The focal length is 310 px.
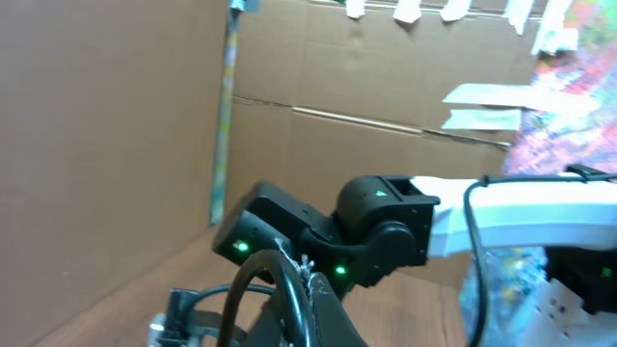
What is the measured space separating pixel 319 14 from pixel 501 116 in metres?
0.555

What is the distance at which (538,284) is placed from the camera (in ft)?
2.865

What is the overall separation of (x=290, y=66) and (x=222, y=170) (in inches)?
16.21

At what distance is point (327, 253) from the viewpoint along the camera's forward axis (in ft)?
0.836

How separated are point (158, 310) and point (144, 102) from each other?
0.463m

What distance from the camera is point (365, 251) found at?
0.246 meters

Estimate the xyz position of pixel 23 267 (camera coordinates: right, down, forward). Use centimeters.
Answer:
(-48.8, 16.0, 53.1)

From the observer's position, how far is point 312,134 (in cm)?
95.6

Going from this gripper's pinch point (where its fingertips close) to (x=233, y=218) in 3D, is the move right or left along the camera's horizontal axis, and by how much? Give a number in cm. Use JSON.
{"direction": "left", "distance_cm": 6.0}

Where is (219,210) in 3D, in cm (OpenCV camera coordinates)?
(-31.8, 13.0, 110.8)

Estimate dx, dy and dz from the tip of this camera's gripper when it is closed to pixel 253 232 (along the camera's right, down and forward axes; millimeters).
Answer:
(-43, 12, 148)

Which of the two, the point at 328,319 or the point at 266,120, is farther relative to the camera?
the point at 266,120

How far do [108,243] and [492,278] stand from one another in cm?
101.2

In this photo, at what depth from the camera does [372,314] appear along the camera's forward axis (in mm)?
775

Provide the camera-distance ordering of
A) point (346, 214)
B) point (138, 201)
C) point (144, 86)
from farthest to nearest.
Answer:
point (138, 201), point (144, 86), point (346, 214)

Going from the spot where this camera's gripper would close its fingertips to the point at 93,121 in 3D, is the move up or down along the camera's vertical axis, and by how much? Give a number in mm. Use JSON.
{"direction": "up", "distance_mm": 132}

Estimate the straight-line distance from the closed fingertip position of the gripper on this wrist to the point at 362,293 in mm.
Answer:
821

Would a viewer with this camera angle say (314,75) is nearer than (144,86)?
No

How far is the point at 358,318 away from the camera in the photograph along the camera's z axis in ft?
2.481

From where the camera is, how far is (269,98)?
97.3 cm

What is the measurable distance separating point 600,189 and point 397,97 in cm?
62.8

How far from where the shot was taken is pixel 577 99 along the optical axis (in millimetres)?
742

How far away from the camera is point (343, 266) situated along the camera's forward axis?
0.845ft

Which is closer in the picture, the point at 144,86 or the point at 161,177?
the point at 144,86

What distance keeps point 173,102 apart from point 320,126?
410 millimetres

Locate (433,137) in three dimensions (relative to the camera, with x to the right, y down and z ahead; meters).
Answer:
(0.339, -0.100, 0.855)

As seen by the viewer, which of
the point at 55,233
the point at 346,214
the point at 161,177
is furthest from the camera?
the point at 161,177
